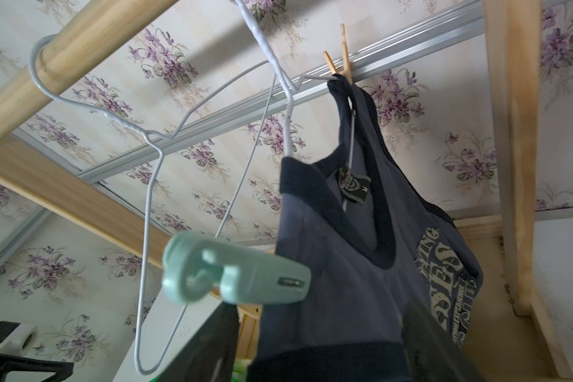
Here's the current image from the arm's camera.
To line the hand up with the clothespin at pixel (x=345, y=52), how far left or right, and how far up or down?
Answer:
3.2 centimeters right, 5.3 centimeters up.
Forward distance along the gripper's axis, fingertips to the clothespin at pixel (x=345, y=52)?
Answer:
~30.3 centimeters.
